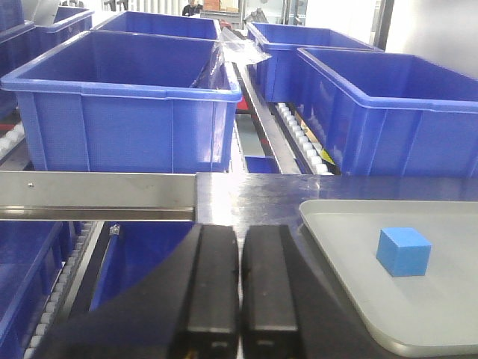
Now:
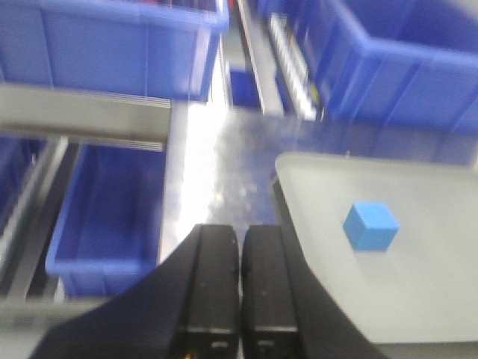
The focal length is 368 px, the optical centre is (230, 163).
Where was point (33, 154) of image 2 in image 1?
[63, 260]
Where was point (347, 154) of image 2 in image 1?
[371, 199]
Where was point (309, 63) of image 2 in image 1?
[319, 136]
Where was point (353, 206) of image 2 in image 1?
[382, 232]
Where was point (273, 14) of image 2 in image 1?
[280, 103]
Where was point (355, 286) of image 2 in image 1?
[399, 307]
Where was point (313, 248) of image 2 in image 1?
[349, 277]
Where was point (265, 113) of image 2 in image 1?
[284, 173]
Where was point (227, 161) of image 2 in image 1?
[253, 213]
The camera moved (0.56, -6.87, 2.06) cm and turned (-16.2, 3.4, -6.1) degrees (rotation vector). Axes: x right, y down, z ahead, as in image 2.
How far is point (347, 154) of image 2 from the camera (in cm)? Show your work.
In image 1: (371, 199)
Lens distortion: small
With the camera's turn undone = (371, 199) rotated by (16.2, -3.4, 6.1) degrees = (348, 108)
Parallax in y = 108 − 154 = -46 px
Pixels from centre = 108 − 163 = -55 px
Depth = (focal length × move down − pixels from centre × move ahead) ÷ parallax = (368 × (-6.87) − (-55) × 2.06) ÷ (-46) = (-2528.16 − (-113.3)) ÷ (-46) = -2414.86 ÷ (-46) = 52.5 cm
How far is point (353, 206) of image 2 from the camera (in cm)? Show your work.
In image 1: (382, 232)
Lens distortion: small
With the camera's turn undone = (382, 232) rotated by (16.2, -3.4, 6.1) degrees = (352, 141)
Parallax in y = 141 − 206 = -65 px
Pixels from centre = 141 − 163 = -22 px
Depth = (focal length × move down − pixels from centre × move ahead) ÷ parallax = (368 × (-6.87) − (-22) × 2.06) ÷ (-65) = (-2528.16 − (-45.32)) ÷ (-65) = -2482.84 ÷ (-65) = 38.2 cm
